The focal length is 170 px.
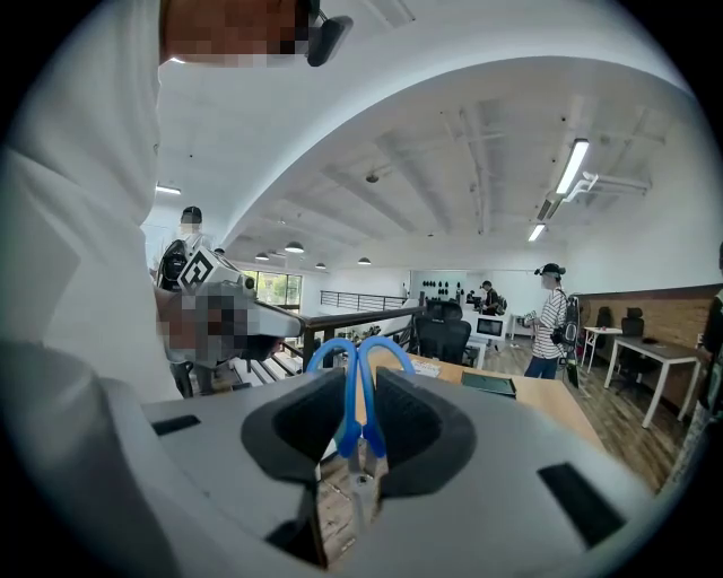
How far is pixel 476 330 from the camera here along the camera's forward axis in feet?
5.276

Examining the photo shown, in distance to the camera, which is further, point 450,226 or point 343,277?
point 343,277

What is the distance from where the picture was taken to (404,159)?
2624mm

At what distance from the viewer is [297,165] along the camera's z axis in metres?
1.132

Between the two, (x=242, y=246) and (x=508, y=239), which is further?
(x=242, y=246)

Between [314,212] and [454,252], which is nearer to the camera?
[314,212]

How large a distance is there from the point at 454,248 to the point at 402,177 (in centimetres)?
346.3

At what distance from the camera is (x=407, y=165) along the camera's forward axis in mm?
2779

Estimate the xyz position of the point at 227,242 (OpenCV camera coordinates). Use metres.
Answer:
(-3.223, -1.060, 3.455)

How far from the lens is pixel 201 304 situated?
6.25 inches

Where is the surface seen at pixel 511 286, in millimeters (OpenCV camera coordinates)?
(4759, 11, 4372)

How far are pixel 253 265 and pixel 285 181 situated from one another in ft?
19.818

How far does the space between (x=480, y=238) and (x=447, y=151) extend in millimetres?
3913

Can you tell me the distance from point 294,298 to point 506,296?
300.07 inches

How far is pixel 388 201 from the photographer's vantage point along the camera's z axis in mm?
4307

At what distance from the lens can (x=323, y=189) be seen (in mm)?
3715

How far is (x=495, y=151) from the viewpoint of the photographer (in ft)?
6.005

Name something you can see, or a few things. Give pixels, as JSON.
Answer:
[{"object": "scissors", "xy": [358, 390]}]
